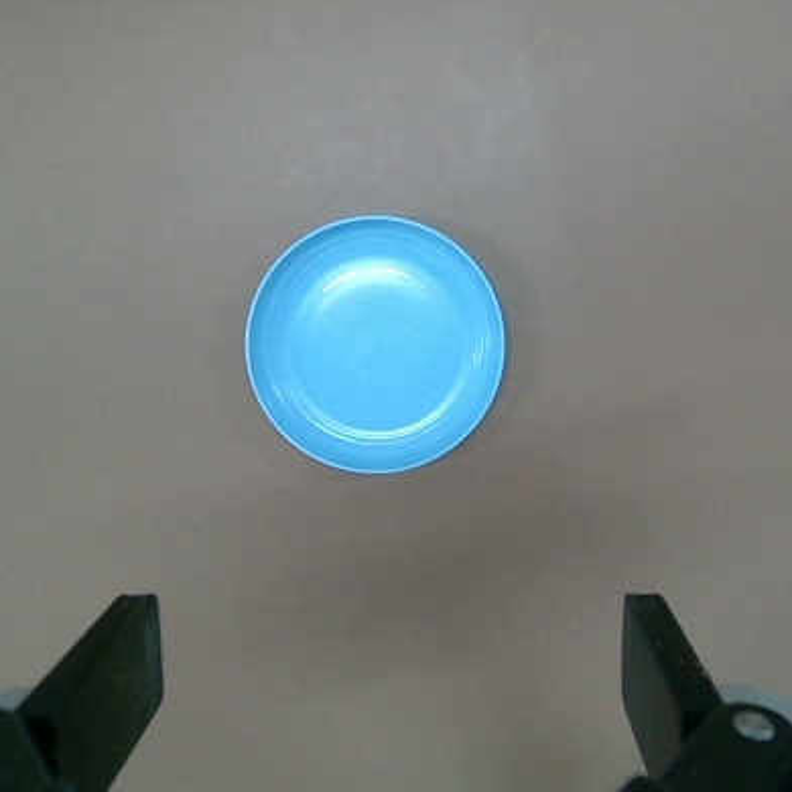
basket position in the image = Can't see any basket.
the empty round blue plate physical width = 19.8 centimeters.
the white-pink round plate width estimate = White-pink round plate not visible.
